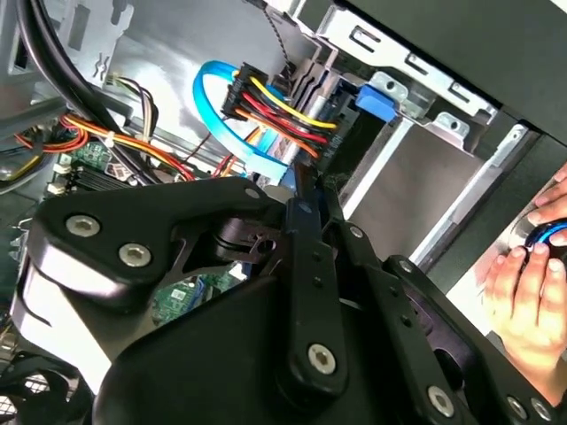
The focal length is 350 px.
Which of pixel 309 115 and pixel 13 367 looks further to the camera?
pixel 13 367

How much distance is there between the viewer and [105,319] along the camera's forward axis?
6.8 cm

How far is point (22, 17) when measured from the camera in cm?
15.2

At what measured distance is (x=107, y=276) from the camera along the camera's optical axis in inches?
2.58

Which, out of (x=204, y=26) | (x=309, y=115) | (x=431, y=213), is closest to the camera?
(x=309, y=115)

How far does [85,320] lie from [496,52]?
15.6 centimetres

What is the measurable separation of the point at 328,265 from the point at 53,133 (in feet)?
0.90

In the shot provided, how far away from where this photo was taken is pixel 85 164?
30.0cm

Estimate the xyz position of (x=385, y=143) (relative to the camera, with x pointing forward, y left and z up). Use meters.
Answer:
(0.164, -0.048, 0.031)

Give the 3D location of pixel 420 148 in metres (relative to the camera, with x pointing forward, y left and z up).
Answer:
(0.252, -0.099, 0.045)

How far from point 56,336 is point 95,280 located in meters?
0.02

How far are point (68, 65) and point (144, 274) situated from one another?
0.531ft

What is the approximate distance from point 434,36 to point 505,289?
0.33 meters

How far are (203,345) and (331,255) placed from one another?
0.148 ft

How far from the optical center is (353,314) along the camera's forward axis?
90 millimetres

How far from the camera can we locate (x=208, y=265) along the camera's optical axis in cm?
11.1

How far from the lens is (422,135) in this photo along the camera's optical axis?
10.09 inches

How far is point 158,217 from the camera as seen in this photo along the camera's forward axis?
84 mm

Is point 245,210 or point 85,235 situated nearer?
point 85,235

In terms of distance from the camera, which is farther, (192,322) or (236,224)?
(236,224)

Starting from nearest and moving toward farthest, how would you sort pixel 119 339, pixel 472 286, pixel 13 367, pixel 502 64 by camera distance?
pixel 119 339
pixel 502 64
pixel 13 367
pixel 472 286

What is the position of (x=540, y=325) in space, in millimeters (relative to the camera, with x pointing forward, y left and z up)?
(349, -260, -116)

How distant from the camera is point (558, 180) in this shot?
340mm
